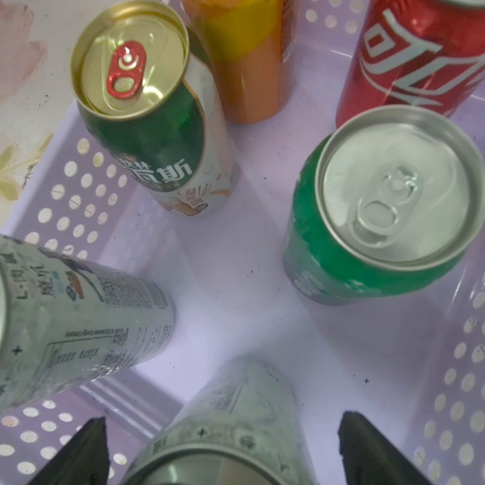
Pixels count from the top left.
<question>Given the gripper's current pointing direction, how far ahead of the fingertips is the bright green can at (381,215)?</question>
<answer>1.4 inches.</answer>
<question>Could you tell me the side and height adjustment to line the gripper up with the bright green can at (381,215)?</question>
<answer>2.1 inches to the right, 2.1 inches up.</answer>
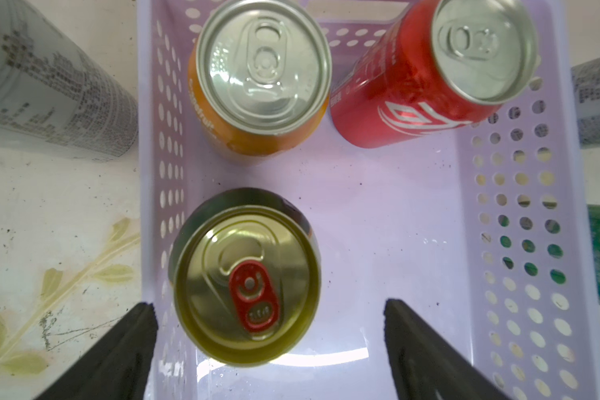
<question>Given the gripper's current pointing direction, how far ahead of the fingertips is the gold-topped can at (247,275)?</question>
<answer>0.4 inches.</answer>
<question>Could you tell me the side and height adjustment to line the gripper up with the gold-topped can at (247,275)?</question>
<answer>0.3 inches to the left, 0.3 inches up.</answer>
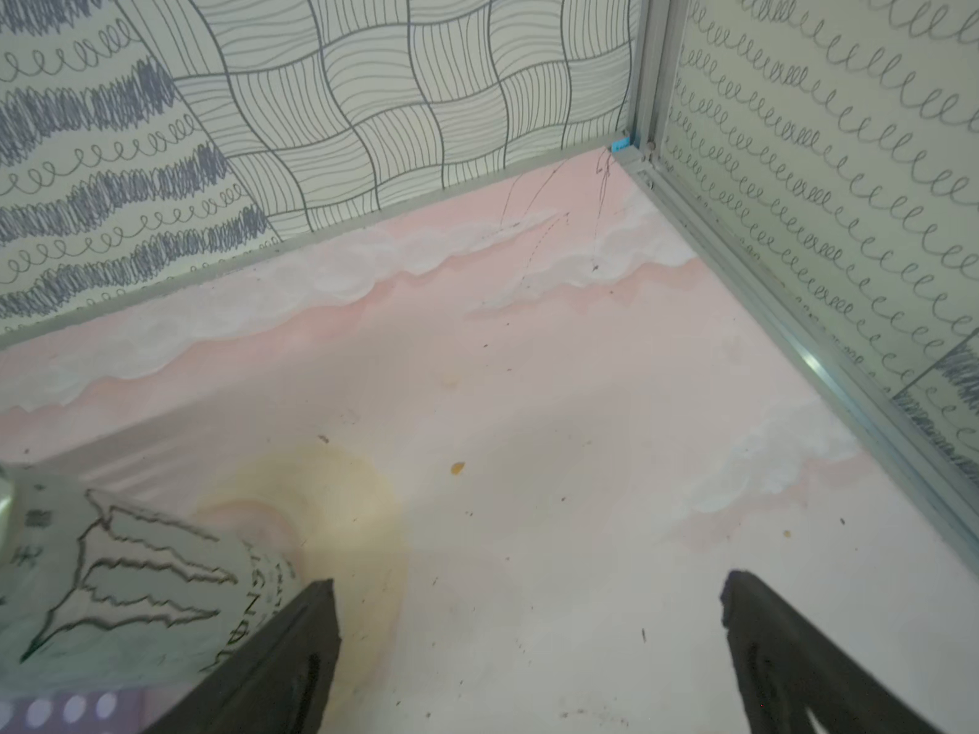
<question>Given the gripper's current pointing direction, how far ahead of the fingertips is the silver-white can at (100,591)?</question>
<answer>0.8 inches.</answer>
